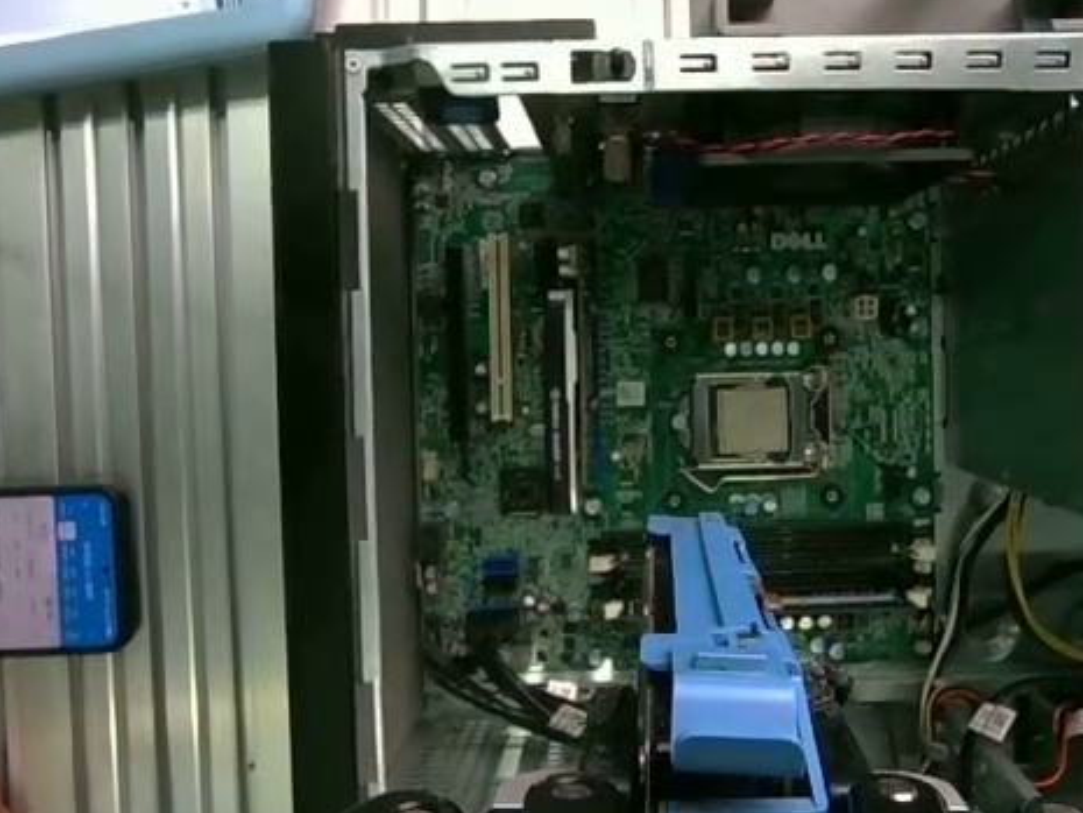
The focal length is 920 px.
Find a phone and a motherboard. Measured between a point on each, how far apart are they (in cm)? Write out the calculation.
Phone: at (22, 569), depth ≈ 43.0 cm
Motherboard: at (639, 352), depth ≈ 43.4 cm
Offset across the image ≈ 30.9 cm
Depth offset = 43.4 - 43.0 = 0.4 cm
Straight-line distance = √(offset across the image² + depth offset²) = √(30.9² + 0.4²) = 30.9 cm
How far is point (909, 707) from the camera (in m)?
0.453
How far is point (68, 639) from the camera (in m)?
0.431
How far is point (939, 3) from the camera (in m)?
0.446
